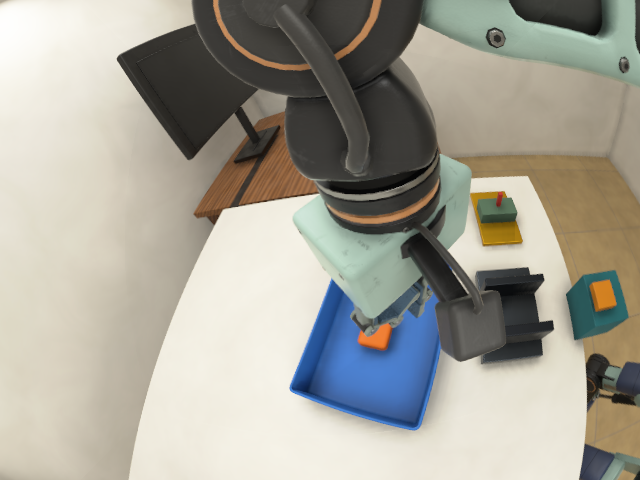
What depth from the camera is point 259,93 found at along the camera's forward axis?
1579 millimetres

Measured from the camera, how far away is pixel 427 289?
0.24 metres

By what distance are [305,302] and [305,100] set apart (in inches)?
20.05

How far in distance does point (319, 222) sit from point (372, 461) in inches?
16.78

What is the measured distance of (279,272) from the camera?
2.047 ft

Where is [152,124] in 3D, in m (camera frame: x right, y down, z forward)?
(-0.775, -0.535, 0.882)

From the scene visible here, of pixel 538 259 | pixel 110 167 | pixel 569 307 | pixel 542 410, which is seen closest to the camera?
pixel 542 410

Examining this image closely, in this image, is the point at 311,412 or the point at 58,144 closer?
the point at 311,412

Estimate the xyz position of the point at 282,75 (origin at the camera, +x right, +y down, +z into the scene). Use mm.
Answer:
(-11, -47, 60)

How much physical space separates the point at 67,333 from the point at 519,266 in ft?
4.36

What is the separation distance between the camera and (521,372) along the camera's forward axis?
0.29 m

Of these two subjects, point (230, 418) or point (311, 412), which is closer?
point (311, 412)

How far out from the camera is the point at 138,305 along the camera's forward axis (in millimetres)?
816

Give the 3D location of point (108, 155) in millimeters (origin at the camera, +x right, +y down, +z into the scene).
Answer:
(-841, -336, 696)

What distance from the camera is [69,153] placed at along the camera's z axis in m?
0.53

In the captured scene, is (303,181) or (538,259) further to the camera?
(303,181)

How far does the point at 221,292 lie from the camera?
0.65m

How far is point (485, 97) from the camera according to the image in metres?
1.22

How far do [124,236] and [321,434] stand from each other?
3.176 feet

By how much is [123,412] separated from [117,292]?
1.700ft

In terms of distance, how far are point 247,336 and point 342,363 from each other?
0.788ft

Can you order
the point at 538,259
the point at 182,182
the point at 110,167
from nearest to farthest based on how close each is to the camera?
the point at 538,259
the point at 110,167
the point at 182,182

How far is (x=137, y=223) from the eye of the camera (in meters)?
0.84
